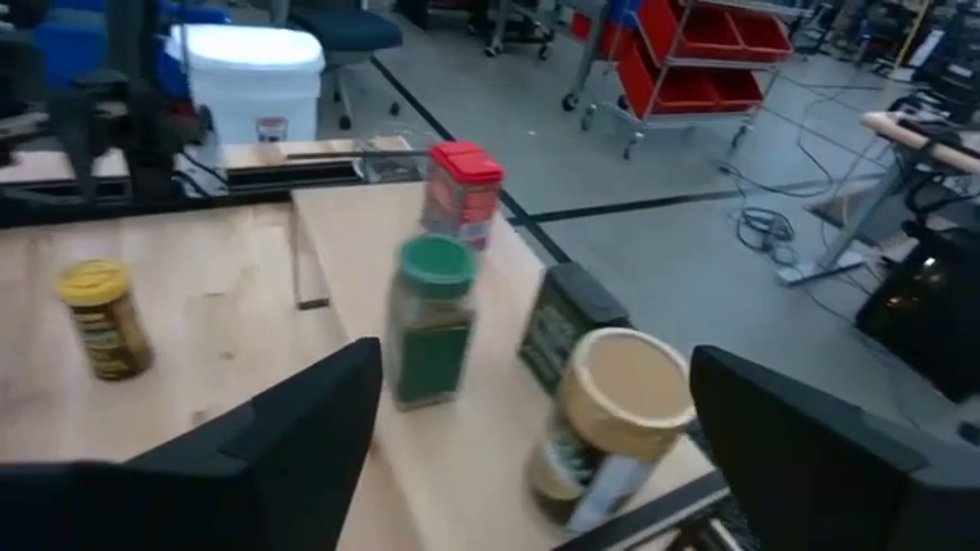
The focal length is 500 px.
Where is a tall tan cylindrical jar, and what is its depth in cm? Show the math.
Position in the image: (620, 415)
Edges: (558, 393), (653, 465)
Size in the image = sqrt((653 - 558)**2 + (465 - 393)**2) = 119 px
Actual size ~ 5.3 cm
Depth = focal length * actual size / size in the image = 500 * 5.3 / 119 = 22.3 cm
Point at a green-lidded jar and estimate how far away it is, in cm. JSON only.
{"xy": [431, 305], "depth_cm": 26.3}
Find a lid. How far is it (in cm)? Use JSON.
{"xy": [94, 280], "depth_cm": 39.3}
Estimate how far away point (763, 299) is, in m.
2.162
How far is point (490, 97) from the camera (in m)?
3.357
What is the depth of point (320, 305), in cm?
57.3
